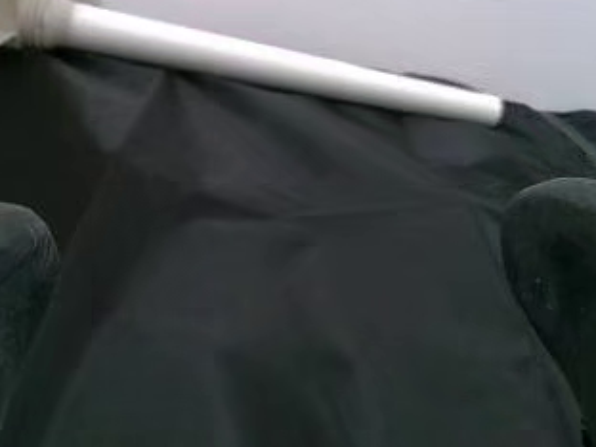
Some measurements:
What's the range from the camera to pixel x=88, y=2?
about 55 cm
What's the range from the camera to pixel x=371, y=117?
about 53 cm
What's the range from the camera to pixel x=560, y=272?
about 9 cm
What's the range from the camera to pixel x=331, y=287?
about 35 cm
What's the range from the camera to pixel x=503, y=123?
about 56 cm
